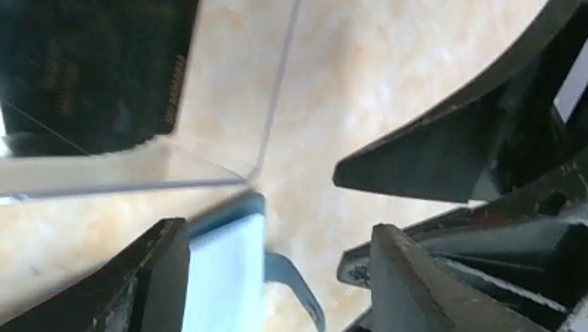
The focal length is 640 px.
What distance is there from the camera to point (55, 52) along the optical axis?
0.559ft

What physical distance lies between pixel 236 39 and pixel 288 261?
14.7 centimetres

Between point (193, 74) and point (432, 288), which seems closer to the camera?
point (432, 288)

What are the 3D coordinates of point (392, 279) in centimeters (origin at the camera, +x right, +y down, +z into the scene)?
(1.8, 2.0, 11.6)

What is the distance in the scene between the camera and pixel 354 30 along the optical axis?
350mm

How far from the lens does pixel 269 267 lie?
35.6 centimetres

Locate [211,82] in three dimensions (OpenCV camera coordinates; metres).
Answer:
(-0.036, -0.036, 0.278)

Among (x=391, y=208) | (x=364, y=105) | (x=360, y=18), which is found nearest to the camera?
(x=360, y=18)

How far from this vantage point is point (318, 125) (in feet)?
1.159

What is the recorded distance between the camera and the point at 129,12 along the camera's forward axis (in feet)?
0.612

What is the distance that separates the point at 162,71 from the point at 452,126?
4.66 inches

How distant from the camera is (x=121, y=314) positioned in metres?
0.089

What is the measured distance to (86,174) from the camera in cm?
24.2

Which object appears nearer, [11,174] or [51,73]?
[51,73]

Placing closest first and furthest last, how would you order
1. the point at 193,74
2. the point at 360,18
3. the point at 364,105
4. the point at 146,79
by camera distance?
the point at 146,79
the point at 193,74
the point at 360,18
the point at 364,105

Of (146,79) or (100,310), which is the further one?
(146,79)

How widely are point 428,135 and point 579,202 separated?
7.6 centimetres

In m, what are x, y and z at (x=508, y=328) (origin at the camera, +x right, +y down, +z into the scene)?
(0.028, 0.021, 0.086)

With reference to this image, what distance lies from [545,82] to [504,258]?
0.072m

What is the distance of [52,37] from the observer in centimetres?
16.9

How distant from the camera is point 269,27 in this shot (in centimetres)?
29.5

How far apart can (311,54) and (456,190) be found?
4.05 inches
